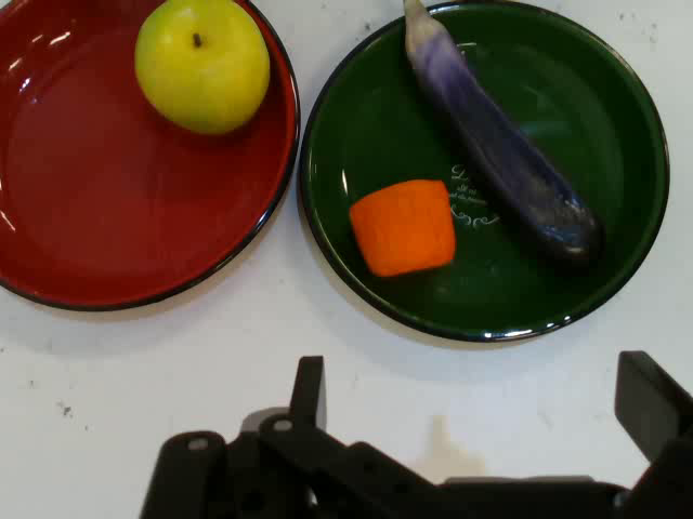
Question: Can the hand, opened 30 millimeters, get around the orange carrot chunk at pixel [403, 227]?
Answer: No.

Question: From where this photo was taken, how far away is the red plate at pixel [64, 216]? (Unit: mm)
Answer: Approximately 451 millimeters.

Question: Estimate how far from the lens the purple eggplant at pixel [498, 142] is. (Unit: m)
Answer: Approximately 0.405 meters.

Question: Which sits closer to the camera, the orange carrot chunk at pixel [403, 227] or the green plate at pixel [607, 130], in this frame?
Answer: The orange carrot chunk.

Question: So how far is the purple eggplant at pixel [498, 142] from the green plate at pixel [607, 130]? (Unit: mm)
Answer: Approximately 85 millimeters.

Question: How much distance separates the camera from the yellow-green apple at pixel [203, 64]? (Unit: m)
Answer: Approximately 0.397 meters.

